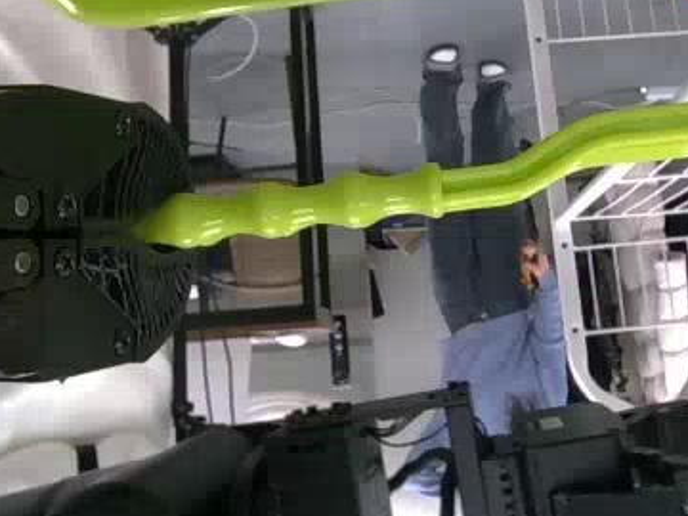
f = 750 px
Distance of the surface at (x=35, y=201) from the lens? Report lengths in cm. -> about 15.5cm
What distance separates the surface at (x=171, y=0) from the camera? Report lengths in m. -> about 0.283m
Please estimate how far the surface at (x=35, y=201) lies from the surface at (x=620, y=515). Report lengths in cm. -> about 22.9cm
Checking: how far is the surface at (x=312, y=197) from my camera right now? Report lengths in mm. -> about 181mm
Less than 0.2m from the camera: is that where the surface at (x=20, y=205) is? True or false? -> true
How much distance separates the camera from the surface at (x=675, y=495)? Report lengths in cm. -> about 26.1cm
